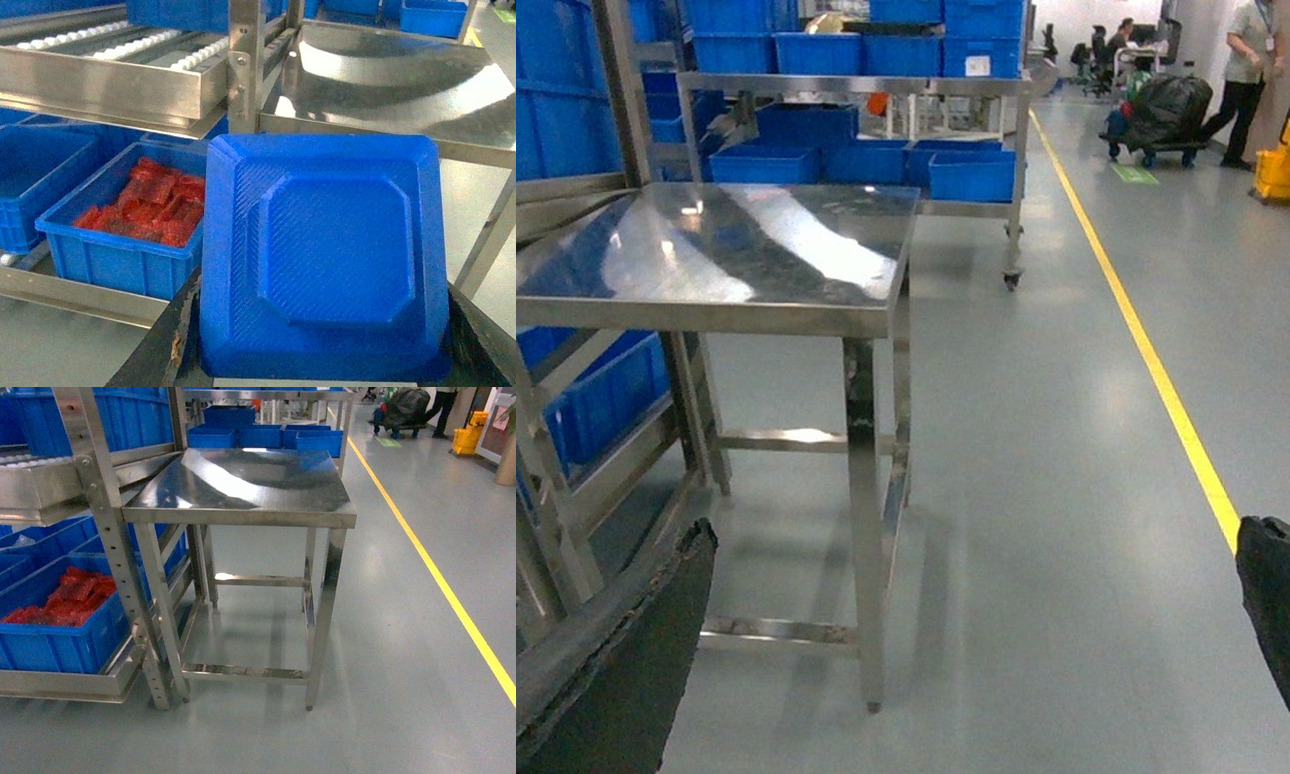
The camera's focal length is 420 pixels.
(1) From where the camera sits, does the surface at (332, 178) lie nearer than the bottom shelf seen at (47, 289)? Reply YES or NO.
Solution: YES
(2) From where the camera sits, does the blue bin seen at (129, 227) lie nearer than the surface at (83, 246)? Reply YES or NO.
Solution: NO
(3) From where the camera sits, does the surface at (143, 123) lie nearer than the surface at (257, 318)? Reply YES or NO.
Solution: NO
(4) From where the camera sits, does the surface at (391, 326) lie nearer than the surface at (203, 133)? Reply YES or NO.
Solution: YES
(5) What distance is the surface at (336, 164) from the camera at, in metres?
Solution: Roughly 0.075 meters
